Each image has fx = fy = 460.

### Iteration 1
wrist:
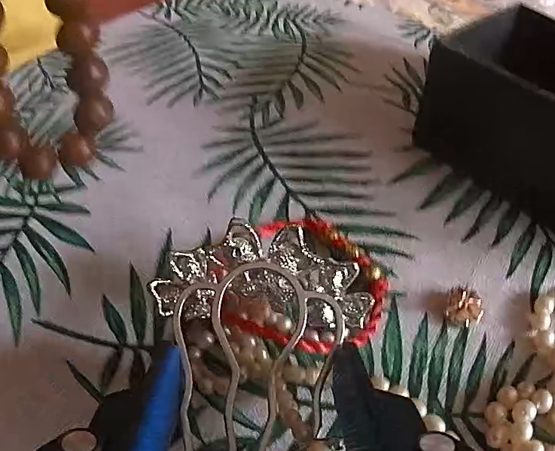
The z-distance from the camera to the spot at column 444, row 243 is 7.0 in.
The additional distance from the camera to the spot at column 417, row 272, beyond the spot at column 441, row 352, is 0.9 in.
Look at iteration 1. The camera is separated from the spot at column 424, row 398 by 5.3 in.
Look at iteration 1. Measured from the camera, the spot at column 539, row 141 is 6.6 in away.

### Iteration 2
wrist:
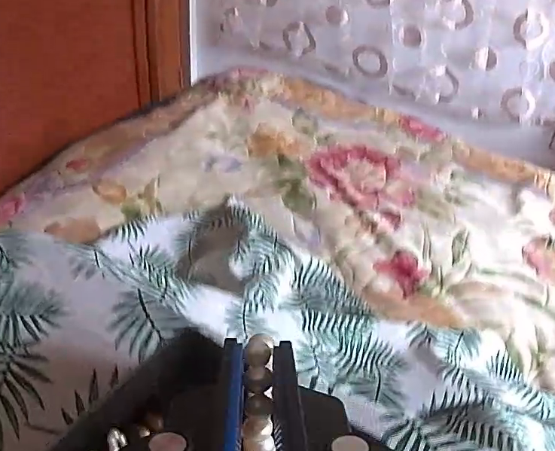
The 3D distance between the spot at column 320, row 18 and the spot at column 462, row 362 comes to 67.2 in.
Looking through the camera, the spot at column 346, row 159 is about 43.2 in away.

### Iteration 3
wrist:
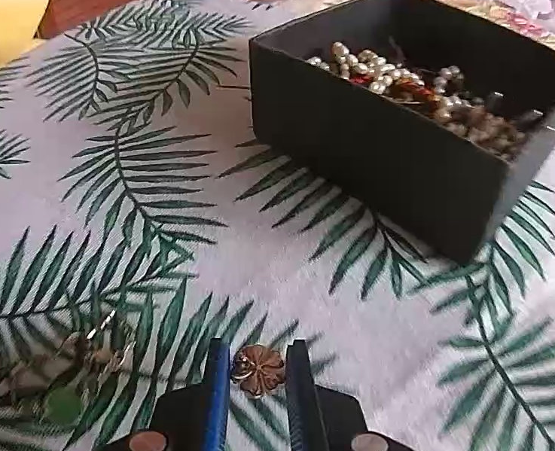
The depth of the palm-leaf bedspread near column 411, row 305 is 6.8 in.
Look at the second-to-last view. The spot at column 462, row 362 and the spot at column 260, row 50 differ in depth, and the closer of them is the spot at column 462, row 362.
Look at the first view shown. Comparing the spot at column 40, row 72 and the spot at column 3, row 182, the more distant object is the spot at column 40, row 72.
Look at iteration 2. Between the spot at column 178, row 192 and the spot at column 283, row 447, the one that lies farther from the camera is the spot at column 178, row 192.
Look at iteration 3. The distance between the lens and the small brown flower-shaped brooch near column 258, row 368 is 5.1 in.
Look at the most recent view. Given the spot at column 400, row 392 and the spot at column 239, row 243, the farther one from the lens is the spot at column 239, row 243.
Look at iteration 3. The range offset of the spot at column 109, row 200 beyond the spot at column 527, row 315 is 1.9 in.
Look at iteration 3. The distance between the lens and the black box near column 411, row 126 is 6.4 in.
